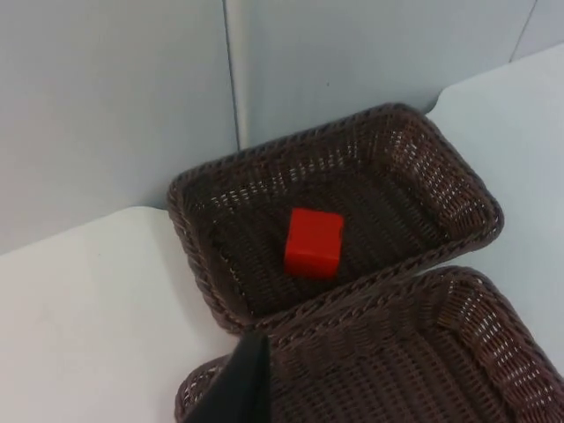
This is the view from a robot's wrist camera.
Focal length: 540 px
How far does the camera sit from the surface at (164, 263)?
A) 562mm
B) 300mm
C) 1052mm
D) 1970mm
A
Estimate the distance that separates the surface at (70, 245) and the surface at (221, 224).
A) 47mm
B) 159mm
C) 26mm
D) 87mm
B
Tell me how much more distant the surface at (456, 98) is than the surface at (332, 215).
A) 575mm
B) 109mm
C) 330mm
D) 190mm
D
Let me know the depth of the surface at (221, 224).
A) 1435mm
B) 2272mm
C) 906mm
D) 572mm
D
